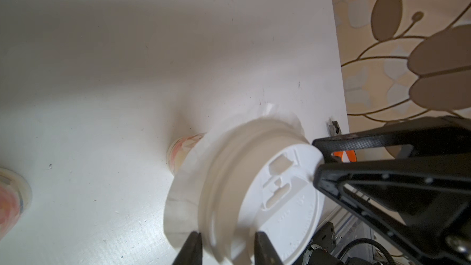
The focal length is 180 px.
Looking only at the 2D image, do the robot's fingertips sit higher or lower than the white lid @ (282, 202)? Lower.
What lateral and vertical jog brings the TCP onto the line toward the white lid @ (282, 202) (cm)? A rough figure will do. 3 right, then 1 up
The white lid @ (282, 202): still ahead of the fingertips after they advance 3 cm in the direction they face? Nope.
